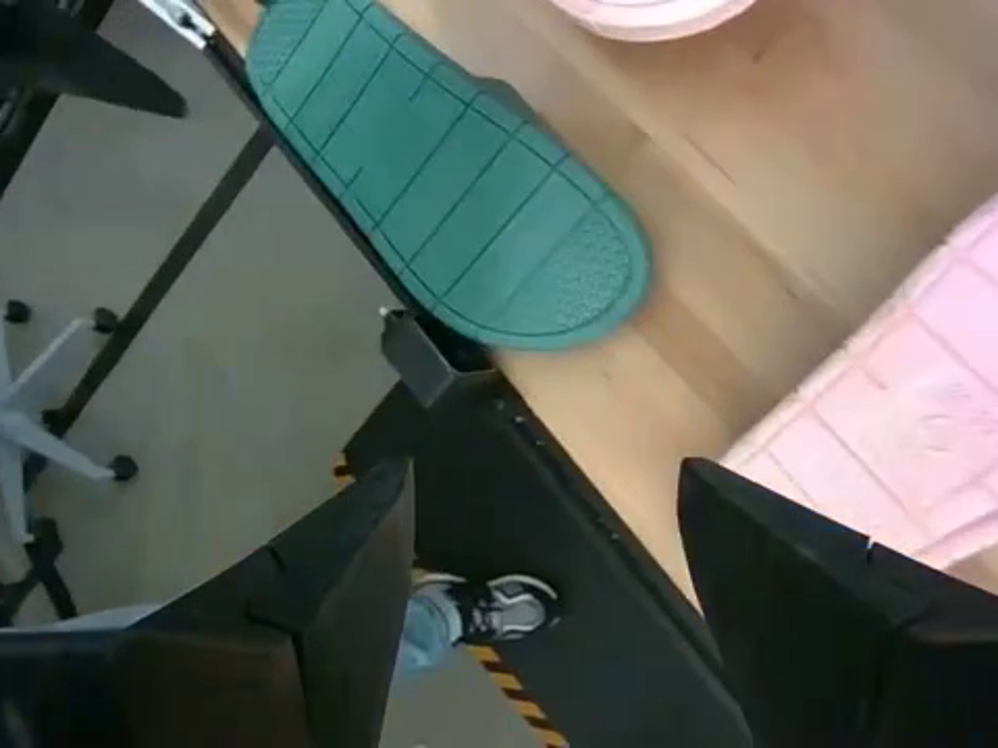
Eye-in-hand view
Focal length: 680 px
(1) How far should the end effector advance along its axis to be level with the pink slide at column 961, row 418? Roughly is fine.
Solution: Approximately 12 centimetres.
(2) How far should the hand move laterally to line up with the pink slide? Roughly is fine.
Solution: Right by 15 centimetres.
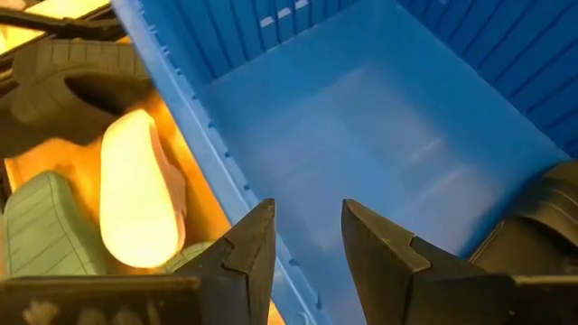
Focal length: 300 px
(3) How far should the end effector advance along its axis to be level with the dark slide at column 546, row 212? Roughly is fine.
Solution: Approximately 19 centimetres.
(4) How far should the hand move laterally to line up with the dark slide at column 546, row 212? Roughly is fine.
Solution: Right by 28 centimetres.
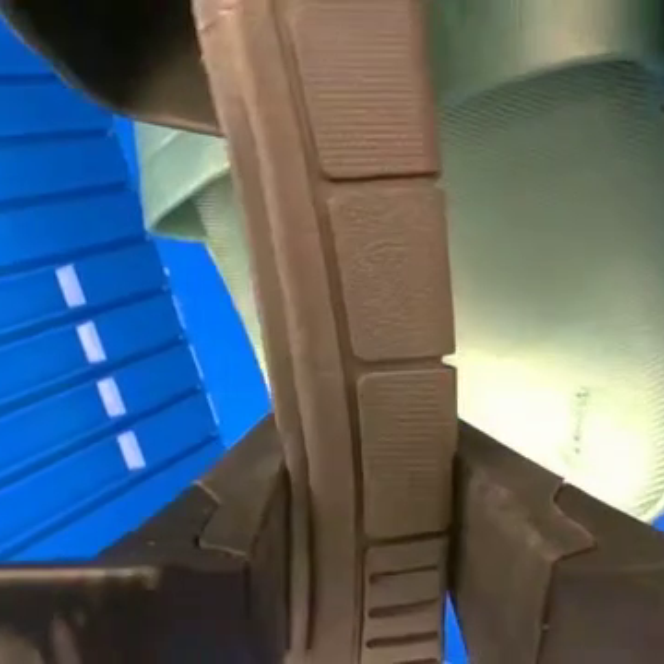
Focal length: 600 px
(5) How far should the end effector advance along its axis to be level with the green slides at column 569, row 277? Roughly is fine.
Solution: Approximately 8 centimetres.
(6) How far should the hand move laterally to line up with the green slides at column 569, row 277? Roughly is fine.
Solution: Right by 6 centimetres.
